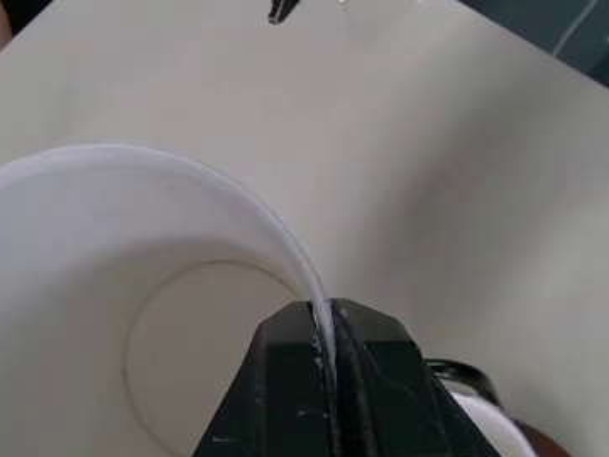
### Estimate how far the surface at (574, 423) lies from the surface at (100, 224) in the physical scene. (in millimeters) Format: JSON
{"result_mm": 244}

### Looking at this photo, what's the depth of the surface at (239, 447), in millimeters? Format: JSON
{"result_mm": 64}

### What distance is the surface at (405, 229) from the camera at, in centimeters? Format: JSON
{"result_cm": 35.3}

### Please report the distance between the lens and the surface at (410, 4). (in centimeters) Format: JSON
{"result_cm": 42.4}

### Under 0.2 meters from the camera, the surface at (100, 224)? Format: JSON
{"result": true}

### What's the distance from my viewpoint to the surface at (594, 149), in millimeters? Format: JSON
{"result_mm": 339}

